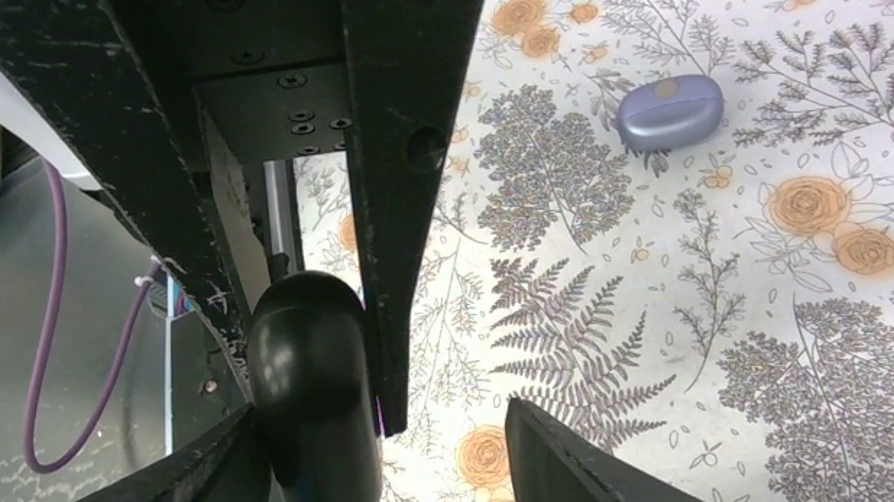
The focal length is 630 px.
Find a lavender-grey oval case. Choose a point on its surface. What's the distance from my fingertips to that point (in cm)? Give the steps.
Where the fingertips would meet: pixel (390, 414), depth ≈ 14.9 cm
Lavender-grey oval case: pixel (670, 112), depth ≈ 39.1 cm
Forward = object depth − fingertip depth = 39.1 − 14.9 = 24.2 cm
Right of the fingertips ≈ 17.5 cm
Down from the fingertips ≈ -16.0 cm
Straight-line distance = √(forward² + right² + down²) = √(24.2² + 17.5² + (-16.0)²) = 33.9 cm
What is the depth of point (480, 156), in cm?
47.7
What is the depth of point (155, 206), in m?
0.12
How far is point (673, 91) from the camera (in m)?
0.39
